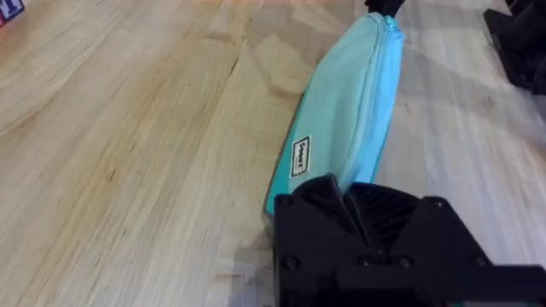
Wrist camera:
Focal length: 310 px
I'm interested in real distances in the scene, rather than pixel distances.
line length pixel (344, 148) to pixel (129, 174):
17 centimeters.
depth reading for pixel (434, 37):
48 centimeters.
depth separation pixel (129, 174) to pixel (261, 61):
11 centimeters.
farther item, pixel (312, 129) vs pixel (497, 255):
Pixel (497, 255).
